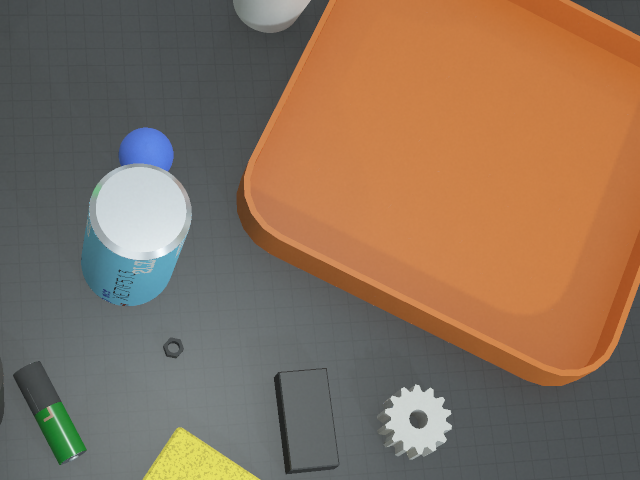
### Would you say the can @ [134, 233] is behind the surface at [329, 16], depth-wise, from the camera's view? True or false?
false

### Camera-to-ball @ [146, 149] range? Use cm.
98.4 cm

### Estimate the distance between the camera and the surface at [161, 361]. Use cm.
97.9 cm

### How far is the block @ [306, 421] from where the picture was taken? Use cm.
96.7 cm

### Which one's nearer, the battery @ [49, 412] or the surface at [589, 132]?
the battery @ [49, 412]

